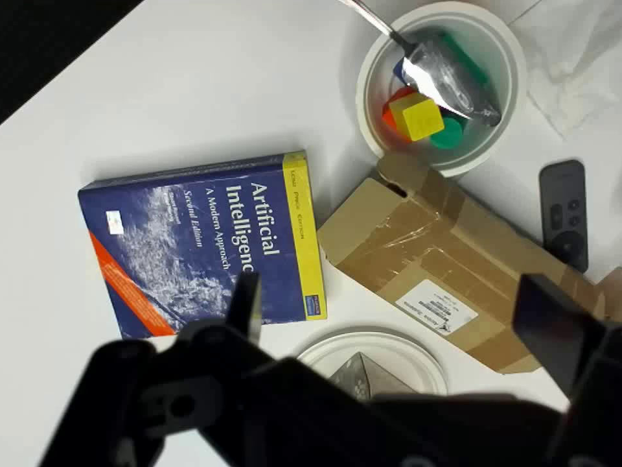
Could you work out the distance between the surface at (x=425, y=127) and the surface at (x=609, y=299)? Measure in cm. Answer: 33.2 centimeters
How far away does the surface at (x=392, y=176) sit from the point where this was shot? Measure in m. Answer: 0.441 meters
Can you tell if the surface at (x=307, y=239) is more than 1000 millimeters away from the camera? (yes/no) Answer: no
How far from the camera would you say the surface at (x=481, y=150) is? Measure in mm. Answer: 466 millimeters
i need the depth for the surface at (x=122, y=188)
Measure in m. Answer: 0.490 meters
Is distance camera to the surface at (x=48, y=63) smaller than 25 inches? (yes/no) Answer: no
